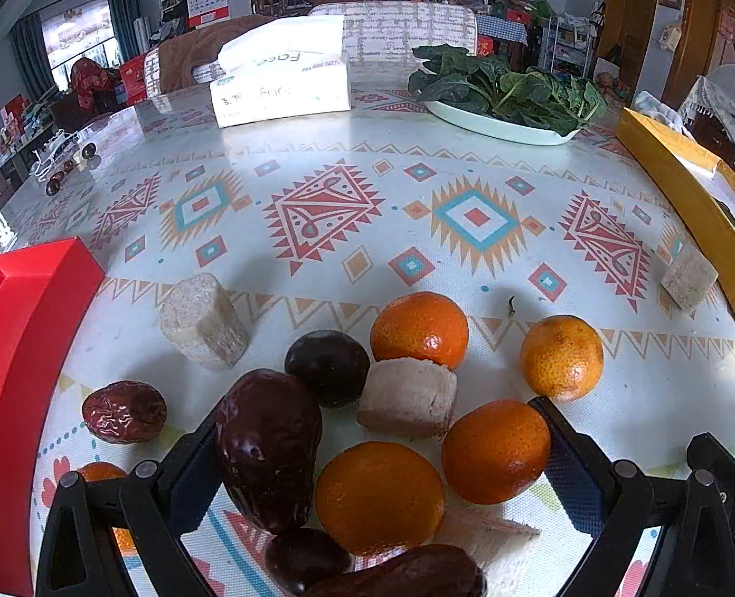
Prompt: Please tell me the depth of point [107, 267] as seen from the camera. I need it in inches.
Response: Depth: 6.8 in.

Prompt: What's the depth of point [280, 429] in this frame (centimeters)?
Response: 7.8 cm or so.

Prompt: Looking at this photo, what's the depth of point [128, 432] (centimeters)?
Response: 9.2 cm from the camera.

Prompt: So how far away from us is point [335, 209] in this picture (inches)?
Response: Somewhere near 7.4 in.

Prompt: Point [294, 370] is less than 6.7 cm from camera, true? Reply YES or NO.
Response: NO

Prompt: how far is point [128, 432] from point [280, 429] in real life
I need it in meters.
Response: Around 0.073 m.

